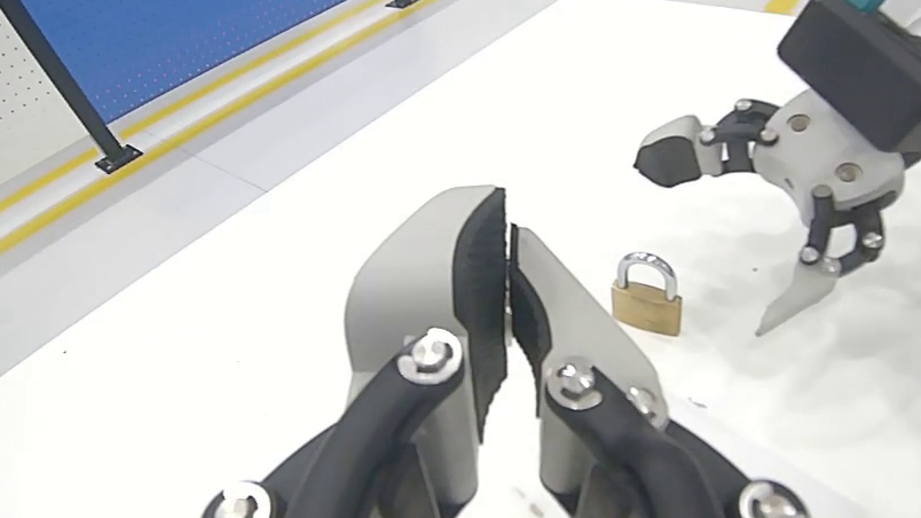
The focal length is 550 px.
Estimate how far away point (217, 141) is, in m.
1.874
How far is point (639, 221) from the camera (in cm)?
43.9
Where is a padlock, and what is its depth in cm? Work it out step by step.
Position in the image: (642, 306)
Edges: (614, 284), (679, 298)
Apparent size = sqrt((679 - 614)**2 + (298 - 284)**2) = 66 px
Actual size ~ 4.1 cm
Distance = focal length * actual size / apparent size = 550 * 4.1 / 66 = 34.2 cm
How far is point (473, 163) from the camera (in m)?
0.531
